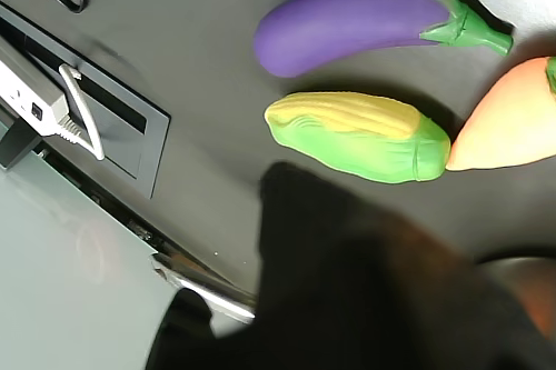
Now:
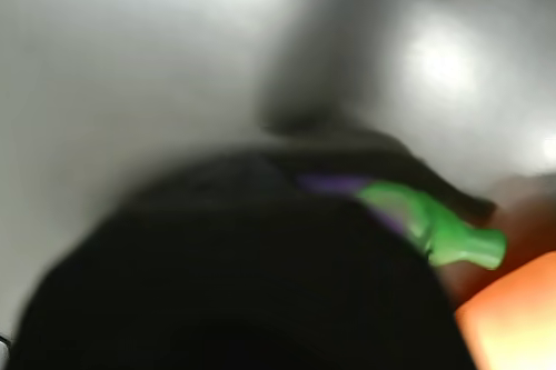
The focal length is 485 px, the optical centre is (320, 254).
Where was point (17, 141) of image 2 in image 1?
out of view
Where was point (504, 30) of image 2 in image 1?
out of view
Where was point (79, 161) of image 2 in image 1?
out of view
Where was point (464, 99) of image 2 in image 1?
out of view
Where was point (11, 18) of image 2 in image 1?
out of view
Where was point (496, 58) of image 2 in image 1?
out of view
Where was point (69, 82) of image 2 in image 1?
out of view
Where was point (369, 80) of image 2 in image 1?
out of view
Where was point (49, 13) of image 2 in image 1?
out of view
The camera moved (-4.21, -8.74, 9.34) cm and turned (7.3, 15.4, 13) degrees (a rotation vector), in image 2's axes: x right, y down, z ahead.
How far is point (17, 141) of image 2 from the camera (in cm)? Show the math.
Same point in image 1: out of view, so can't triangulate
Estimated depth ≈ 13.9 cm
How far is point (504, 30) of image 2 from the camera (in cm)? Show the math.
Same point in image 1: out of view, so can't triangulate
Estimated depth ≈ 10.2 cm
